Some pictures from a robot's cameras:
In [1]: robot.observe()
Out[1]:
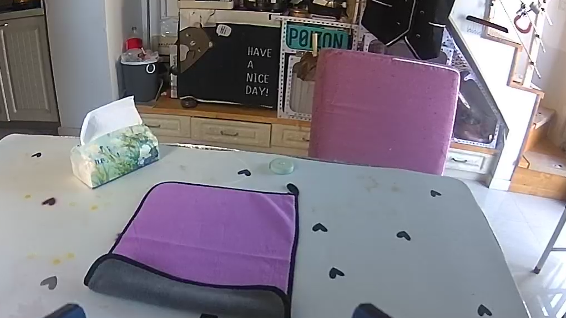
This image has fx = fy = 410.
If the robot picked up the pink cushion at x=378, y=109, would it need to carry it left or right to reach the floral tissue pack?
left
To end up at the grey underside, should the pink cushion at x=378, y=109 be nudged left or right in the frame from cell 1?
left
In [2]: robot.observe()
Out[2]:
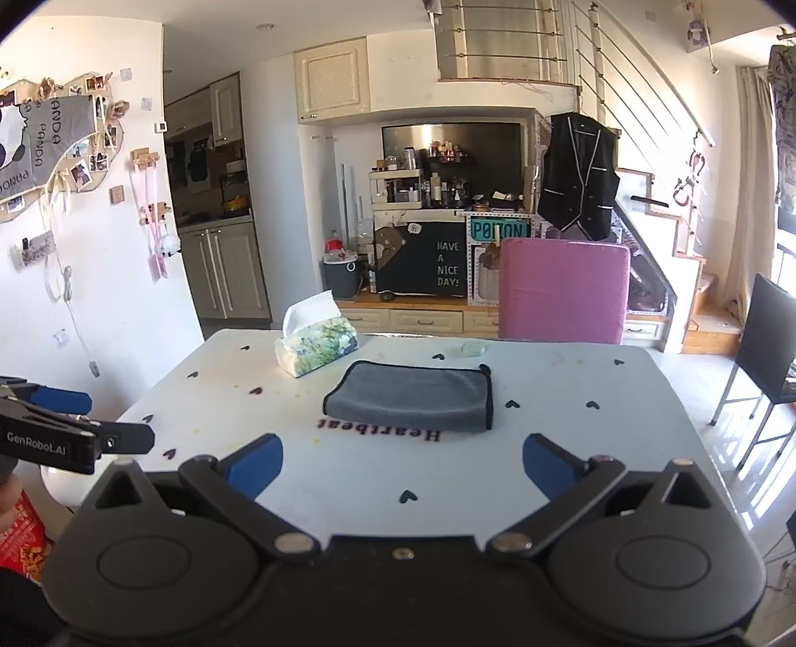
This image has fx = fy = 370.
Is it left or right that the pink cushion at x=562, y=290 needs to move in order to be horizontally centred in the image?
left
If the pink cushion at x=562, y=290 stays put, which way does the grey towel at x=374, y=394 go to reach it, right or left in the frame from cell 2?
right
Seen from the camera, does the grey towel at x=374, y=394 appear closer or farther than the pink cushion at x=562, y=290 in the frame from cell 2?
closer
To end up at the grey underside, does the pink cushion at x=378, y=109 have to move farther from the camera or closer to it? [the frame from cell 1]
closer
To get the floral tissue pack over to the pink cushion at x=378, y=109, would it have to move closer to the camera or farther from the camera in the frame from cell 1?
farther
